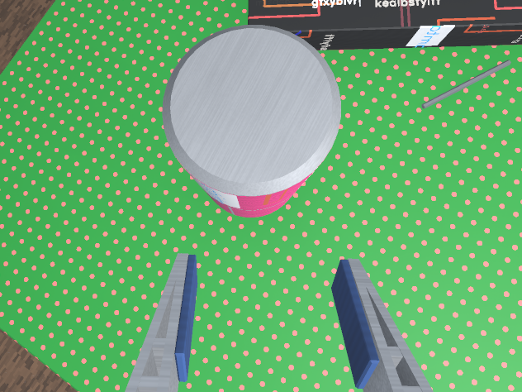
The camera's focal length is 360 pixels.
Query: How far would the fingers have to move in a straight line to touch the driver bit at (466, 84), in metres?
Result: 0.224m
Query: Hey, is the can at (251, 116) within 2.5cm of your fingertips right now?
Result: nope
